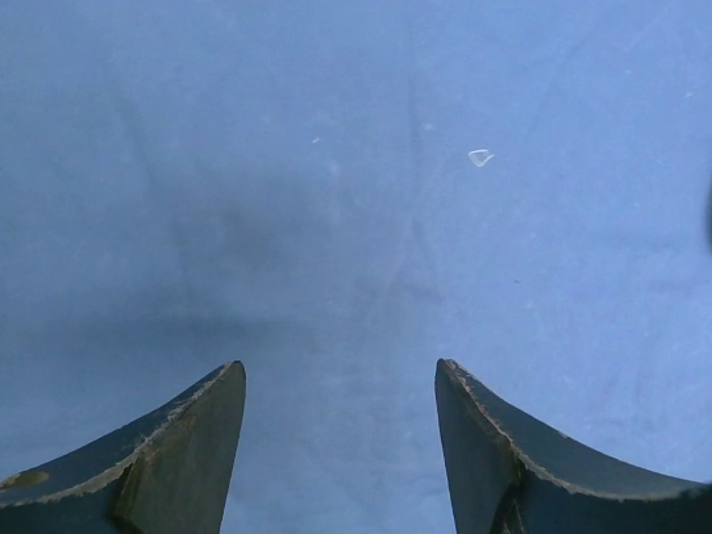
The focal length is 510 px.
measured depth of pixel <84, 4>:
16 cm.
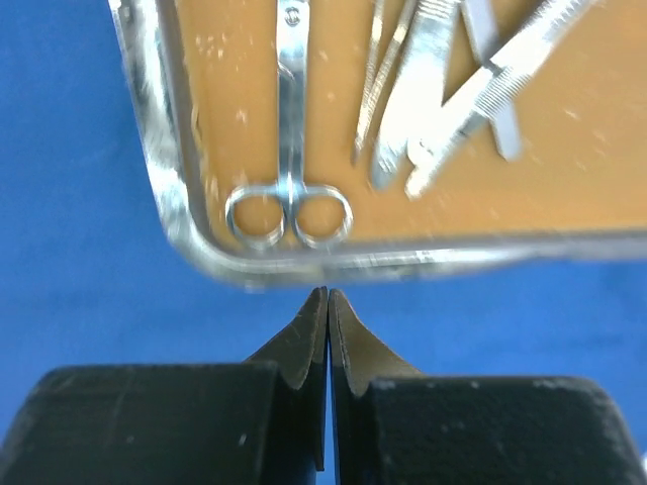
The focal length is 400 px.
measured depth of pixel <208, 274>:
18 cm.
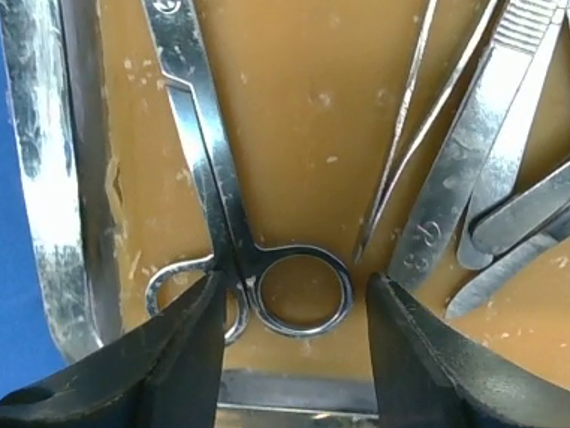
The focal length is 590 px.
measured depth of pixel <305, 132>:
13 cm.
